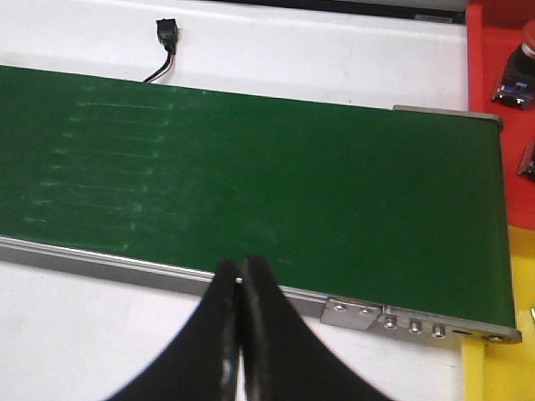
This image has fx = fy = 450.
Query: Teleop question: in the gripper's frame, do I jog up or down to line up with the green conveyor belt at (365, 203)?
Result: It's down in the gripper's frame.
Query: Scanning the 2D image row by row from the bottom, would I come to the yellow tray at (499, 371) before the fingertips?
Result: Yes.
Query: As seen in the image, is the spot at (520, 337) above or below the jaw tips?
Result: The spot at (520, 337) appears below the jaw tips in the image.
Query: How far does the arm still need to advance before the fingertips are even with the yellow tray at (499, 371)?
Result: 15.0 cm more.
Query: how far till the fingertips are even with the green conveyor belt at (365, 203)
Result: 18.4 cm along the approach axis.
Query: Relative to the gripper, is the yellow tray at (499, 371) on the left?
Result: No
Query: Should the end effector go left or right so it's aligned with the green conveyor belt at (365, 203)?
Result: Right for the green conveyor belt at (365, 203).
